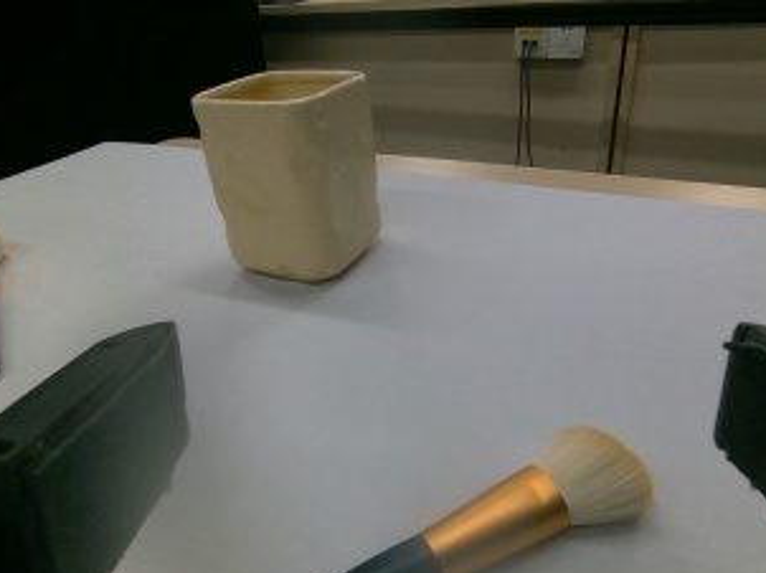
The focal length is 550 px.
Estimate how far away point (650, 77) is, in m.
1.336
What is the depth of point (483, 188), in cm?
44.9
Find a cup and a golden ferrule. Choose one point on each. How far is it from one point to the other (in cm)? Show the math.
Cup: pixel (287, 133), depth ≈ 28.0 cm
Golden ferrule: pixel (513, 515), depth ≈ 17.4 cm
Difference across the image ≈ 18.0 cm
Depth difference = 28.0 − 17.4 = 10.6 cm
Distance = √(difference across the image² + depth difference²) = √(18.0² + 10.6²) = 20.9 cm
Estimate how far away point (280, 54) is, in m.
1.711
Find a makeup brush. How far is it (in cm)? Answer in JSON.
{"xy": [584, 485], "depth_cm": 17.8}
